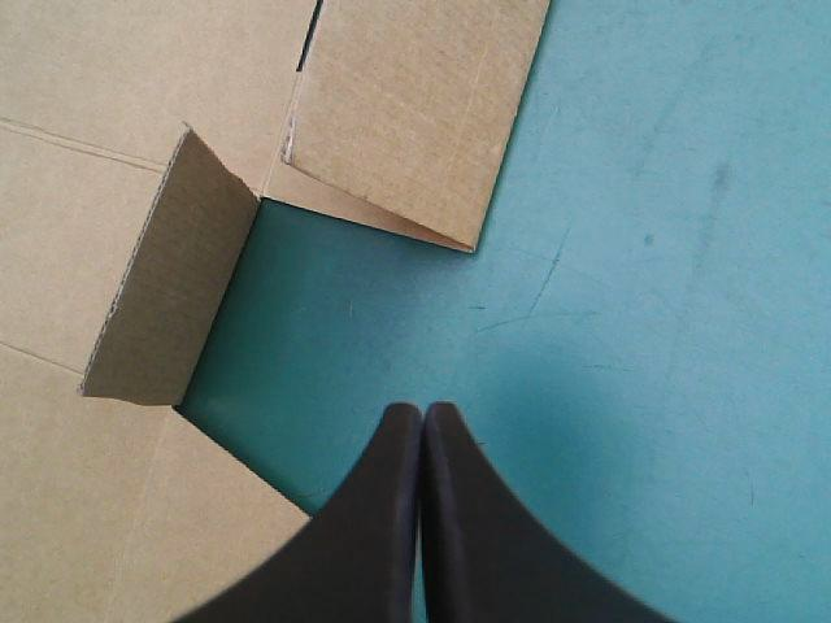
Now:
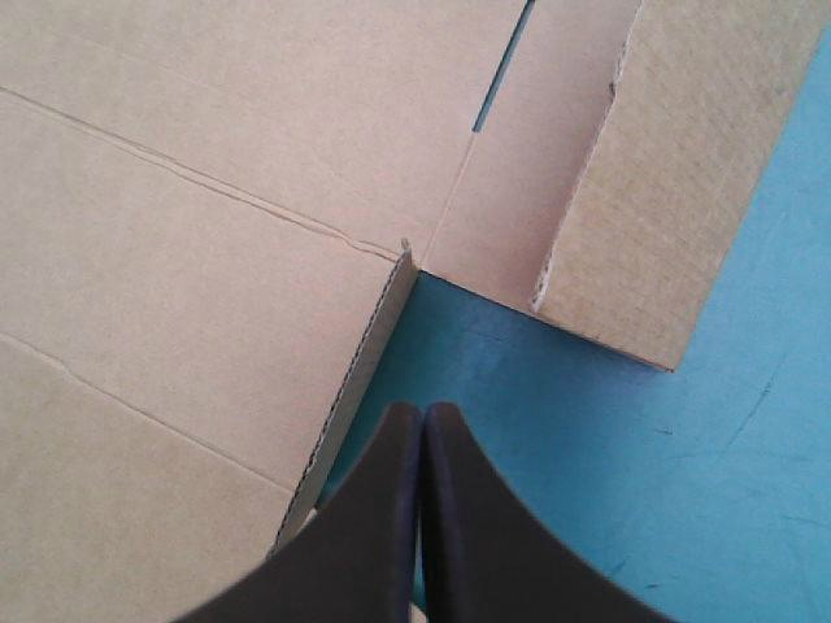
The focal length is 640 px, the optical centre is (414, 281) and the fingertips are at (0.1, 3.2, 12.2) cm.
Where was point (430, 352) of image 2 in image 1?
[279, 269]
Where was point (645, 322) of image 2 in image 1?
[420, 192]
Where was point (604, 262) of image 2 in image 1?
[356, 128]
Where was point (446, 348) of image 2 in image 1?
[290, 263]
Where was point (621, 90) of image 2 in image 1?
out of view
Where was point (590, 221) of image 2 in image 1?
[330, 87]
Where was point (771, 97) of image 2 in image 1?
[516, 3]
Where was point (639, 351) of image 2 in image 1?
[421, 219]
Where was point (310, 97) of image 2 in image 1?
[158, 61]
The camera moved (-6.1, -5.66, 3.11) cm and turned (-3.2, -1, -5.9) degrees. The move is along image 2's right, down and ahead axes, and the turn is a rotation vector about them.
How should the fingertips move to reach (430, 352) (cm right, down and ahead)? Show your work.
In image 1: (279, 269)
Lens distortion: small
With the camera's turn undone = (279, 269) rotated by (3.2, 1, 5.9) degrees = (294, 220)
Shift in x = 294 - 430 = -136 px
Pixels from centre = 294 - 414 = -120 px
Depth = (focal length * move right - pixels from centre * move ahead) / shift = (640 * (-6.1) - (-120) * 3.11) / (-136) = (-3904 - (-373.2)) / (-136) = -3530.8 / (-136) = 26.0 cm
Right of the camera = (x - centre x) * depth / focal length = (430 - 414) * 26.0 / 640 = 0.7 cm
Down from the camera = (y - centre y) * depth / focal length = (352 - 281) * 26.0 / 640 = 2.9 cm
From the fingertips = (right, down, depth) - fingertips = (0.7, 2.9, 26.0) - (0.1, 3.2, 12.2) = (0.6, -0.3, 13.8) cm
Between the fingers? no
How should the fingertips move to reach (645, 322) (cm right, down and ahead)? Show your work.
In image 1: (420, 192)
Lens distortion: small
With the camera's turn undone = (420, 192) rotated by (3.2, 1, 5.9) degrees = (442, 157)
Shift in x = 442 - 645 = -203 px
Pixels from centre = 442 - 414 = 28 px
Depth = (focal length * move right - pixels from centre * move ahead) / shift = (640 * (-6.1) - 28 * 3.11) / (-203) = (-3904 - 87.08) / (-203) = -3991.08 / (-203) = 19.7 cm
Right of the camera = (x - centre x) * depth / focal length = (645 - 414) * 19.7 / 640 = 7.1 cm
Down from the camera = (y - centre y) * depth / focal length = (322 - 281) * 19.7 / 640 = 1.3 cm
From the fingertips = (right, down, depth) - fingertips = (7.1, 1.3, 19.7) - (0.1, 3.2, 12.2) = (7.0, -1.9, 7.5) cm
Between the fingers? no
